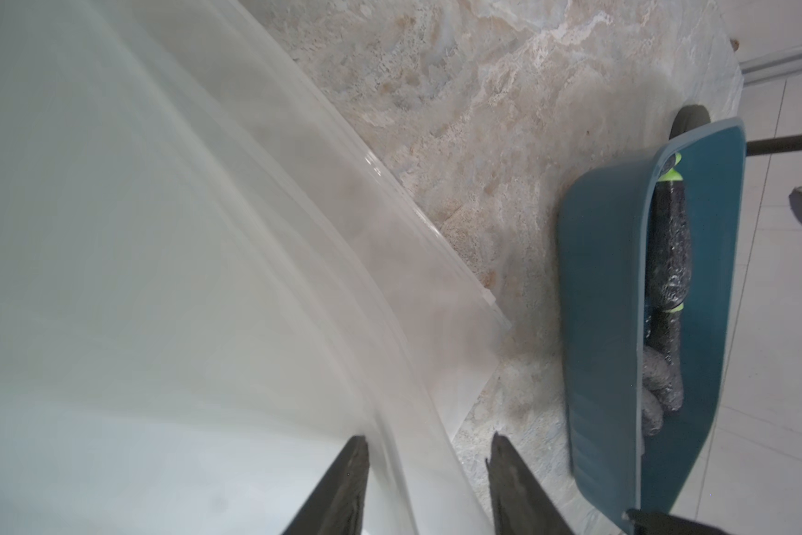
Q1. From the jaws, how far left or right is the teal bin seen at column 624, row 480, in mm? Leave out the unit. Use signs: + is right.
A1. 159

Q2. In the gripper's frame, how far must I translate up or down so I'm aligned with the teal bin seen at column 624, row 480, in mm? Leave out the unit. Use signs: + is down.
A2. 170

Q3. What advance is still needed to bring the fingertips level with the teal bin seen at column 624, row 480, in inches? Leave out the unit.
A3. 3.6

